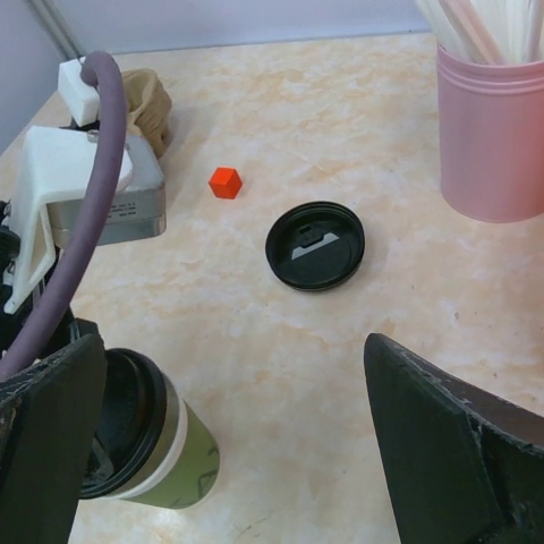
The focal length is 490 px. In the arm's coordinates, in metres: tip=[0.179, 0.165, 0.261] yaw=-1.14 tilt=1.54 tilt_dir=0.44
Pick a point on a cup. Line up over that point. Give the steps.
Cup: pixel (512, 107)
Where the gripper would land: (358, 522)
Gap right in the image ≈ 0.160 m
Gap up in the image ≈ 0.228 m
Image right, in the arm's axes = (cos(yaw), sin(yaw)) = (cos(-1.14), sin(-1.14)) = (0.418, -0.909)
Image up, in the arm's axes = (-sin(yaw), cos(yaw)) = (0.909, 0.418)
Move = gap right · image right + gap up · image up = 0.160 · (0.418, -0.909) + 0.228 · (0.909, 0.418) = (0.274, -0.050) m
New position = tip + move = (0.179, 0.165) + (0.274, -0.050) = (0.453, 0.115) m
Length of the move = √(0.274² + (-0.050)²) = 0.279 m
Lined up to begin with (within 0.02 m)? 0.279 ≥ 0.02, so no
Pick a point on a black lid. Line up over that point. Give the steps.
Black lid: pixel (315, 238)
Where the gripper would land: (358, 522)
Gap right in the image ≈ -0.004 m
Gap up in the image ≈ 0.245 m
Image right, in the arm's axes = (cos(yaw), sin(yaw)) = (cos(-1.14), sin(-1.14)) = (0.418, -0.909)
Image up, in the arm's axes = (-sin(yaw), cos(yaw)) = (0.909, 0.418)
Move = gap right · image right + gap up · image up = -0.004 · (0.418, -0.909) + 0.245 · (0.909, 0.418) = (0.221, 0.106) m
New position = tip + move = (0.179, 0.165) + (0.221, 0.106) = (0.400, 0.271) m
Length of the move = √(0.221² + 0.106²) = 0.245 m
Lined up to begin with (within 0.02 m)? 0.245 ≥ 0.02, so no
